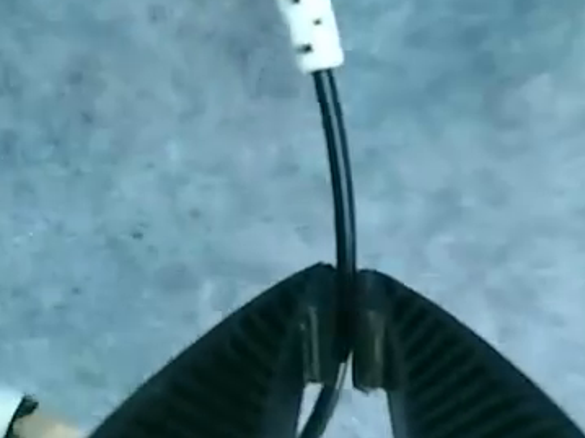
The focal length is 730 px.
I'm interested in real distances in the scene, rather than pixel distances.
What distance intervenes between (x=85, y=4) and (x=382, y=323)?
0.08m

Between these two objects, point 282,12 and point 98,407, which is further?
point 98,407

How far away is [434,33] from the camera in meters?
0.13

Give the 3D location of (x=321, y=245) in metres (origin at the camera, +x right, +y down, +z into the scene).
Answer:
(0.006, 0.006, 0.157)

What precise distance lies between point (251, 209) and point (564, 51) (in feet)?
0.23

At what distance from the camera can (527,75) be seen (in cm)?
12.7

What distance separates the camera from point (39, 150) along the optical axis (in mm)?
157

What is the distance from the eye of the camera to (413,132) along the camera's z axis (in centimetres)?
13.8

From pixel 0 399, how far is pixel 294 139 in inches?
4.02

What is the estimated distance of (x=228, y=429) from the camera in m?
0.10

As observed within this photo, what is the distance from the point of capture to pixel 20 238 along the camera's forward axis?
0.17 metres

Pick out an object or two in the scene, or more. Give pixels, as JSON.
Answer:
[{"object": "thin black cord", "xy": [338, 168]}]

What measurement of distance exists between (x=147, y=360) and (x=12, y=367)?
0.112ft

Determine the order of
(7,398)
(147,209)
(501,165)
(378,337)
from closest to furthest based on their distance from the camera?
1. (378,337)
2. (501,165)
3. (147,209)
4. (7,398)

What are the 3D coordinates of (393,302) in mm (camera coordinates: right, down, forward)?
(16, 13, 118)

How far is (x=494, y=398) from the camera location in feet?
0.32

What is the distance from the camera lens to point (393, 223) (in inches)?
5.93

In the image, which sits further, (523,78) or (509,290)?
(509,290)
